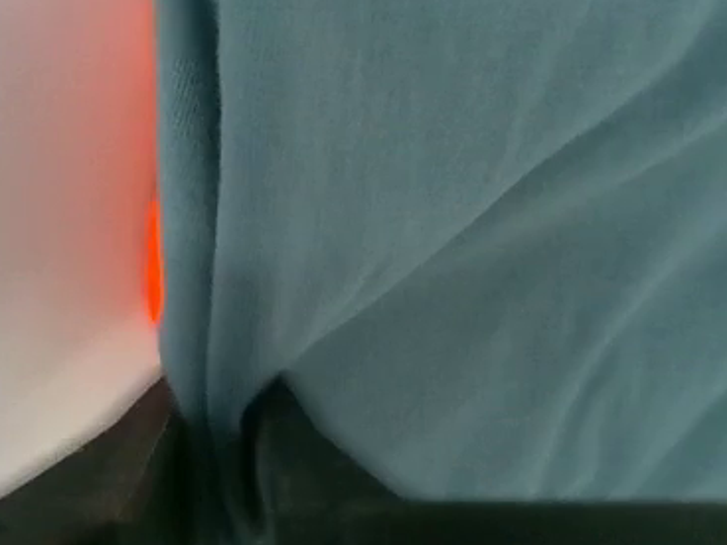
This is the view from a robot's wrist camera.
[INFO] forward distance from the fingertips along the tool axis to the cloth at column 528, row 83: 61 millimeters
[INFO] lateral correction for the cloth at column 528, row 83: right
